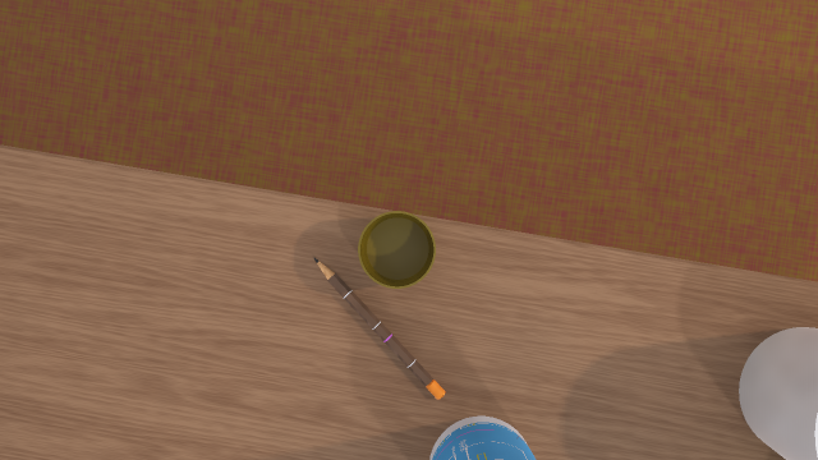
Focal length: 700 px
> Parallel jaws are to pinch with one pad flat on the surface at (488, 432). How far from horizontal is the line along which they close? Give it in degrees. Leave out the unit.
0
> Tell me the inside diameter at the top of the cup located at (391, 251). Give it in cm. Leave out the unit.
4.4
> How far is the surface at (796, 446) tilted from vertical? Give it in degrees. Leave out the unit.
4
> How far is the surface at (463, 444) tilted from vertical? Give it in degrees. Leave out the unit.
0
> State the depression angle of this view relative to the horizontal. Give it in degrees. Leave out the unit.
90
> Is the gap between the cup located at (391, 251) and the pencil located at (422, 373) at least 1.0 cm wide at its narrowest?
yes
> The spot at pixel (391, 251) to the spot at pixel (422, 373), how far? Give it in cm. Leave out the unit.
8.0
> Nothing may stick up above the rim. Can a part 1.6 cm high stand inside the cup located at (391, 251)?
yes
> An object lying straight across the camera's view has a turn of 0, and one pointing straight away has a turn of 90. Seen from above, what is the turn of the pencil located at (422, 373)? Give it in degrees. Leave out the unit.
47
